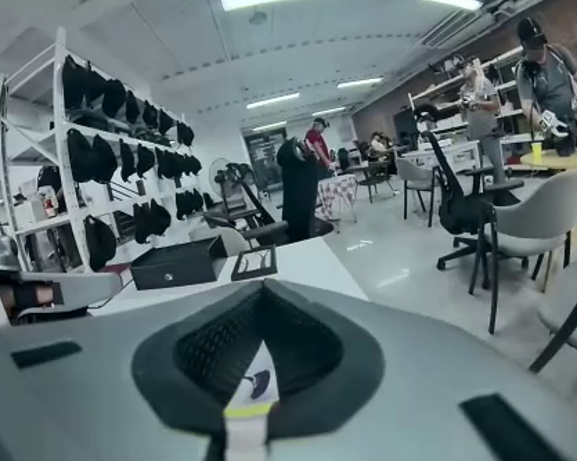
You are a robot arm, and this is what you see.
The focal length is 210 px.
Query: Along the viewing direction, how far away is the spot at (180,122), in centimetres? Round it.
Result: 188 centimetres
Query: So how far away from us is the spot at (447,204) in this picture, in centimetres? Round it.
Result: 118 centimetres
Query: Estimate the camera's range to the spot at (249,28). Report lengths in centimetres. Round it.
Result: 182 centimetres
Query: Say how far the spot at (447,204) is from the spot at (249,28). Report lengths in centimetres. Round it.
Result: 286 centimetres
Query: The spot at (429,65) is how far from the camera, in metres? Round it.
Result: 2.90 metres
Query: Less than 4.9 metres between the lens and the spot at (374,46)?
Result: Yep
